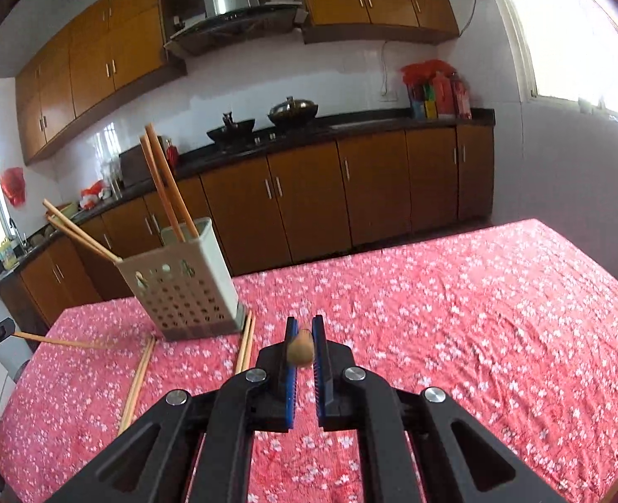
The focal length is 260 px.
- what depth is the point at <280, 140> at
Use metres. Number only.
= 1.31
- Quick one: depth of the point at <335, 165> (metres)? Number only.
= 1.33
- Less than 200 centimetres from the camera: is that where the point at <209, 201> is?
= Yes
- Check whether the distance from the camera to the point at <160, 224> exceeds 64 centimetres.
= Yes
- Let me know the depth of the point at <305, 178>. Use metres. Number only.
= 1.34
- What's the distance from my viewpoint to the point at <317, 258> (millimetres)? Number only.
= 1587
